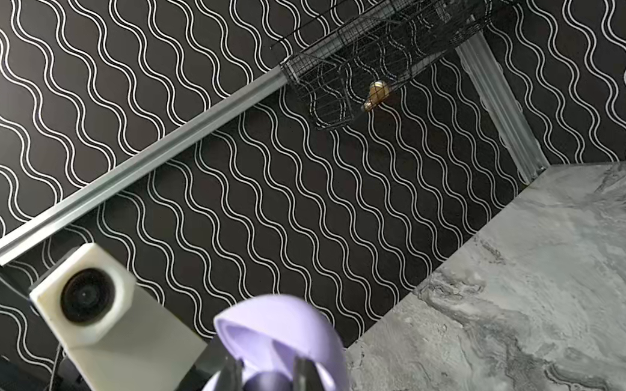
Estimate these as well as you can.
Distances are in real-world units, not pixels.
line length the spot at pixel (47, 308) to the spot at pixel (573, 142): 85 cm
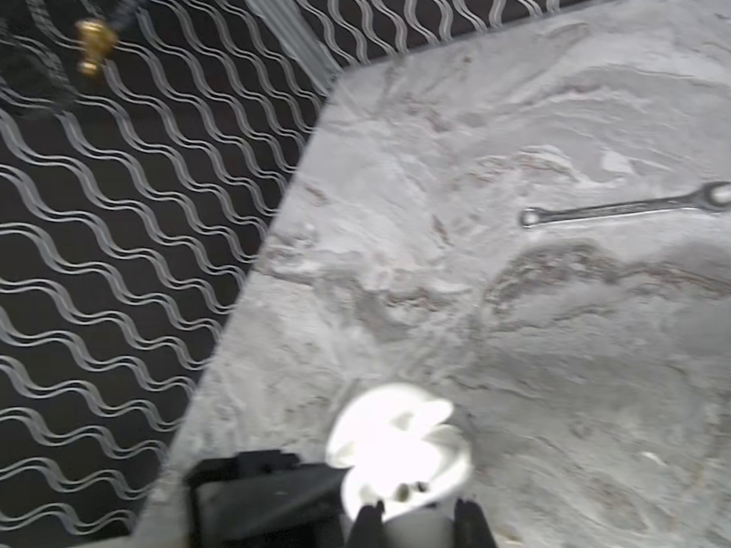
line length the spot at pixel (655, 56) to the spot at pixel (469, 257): 27 cm
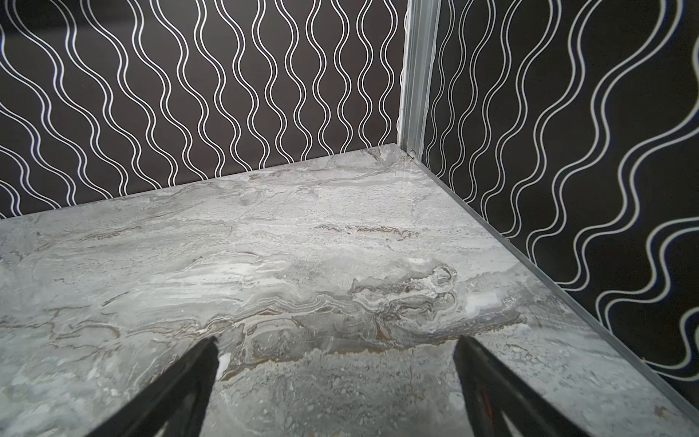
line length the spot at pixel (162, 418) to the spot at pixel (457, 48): 46 cm
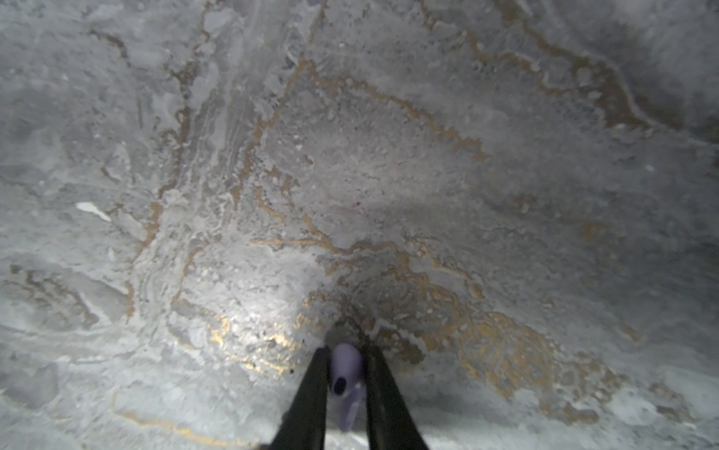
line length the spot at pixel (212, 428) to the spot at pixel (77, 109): 13 cm
